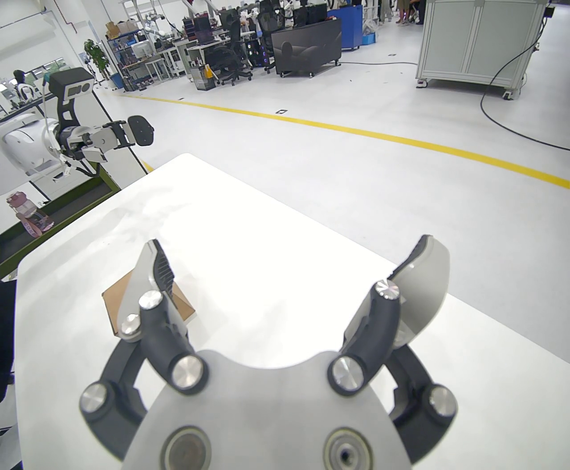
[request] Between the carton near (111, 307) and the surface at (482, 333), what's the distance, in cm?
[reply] Approximately 49.5 cm.
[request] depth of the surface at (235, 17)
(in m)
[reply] The surface at (235, 17) sits about 2.757 m away.
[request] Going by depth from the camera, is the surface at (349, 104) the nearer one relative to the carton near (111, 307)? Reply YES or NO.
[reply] NO
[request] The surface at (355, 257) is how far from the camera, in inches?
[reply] Estimated at 13.6 in.
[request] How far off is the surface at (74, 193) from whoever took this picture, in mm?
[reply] 978 mm, roughly.
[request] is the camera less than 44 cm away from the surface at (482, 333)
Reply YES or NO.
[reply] YES
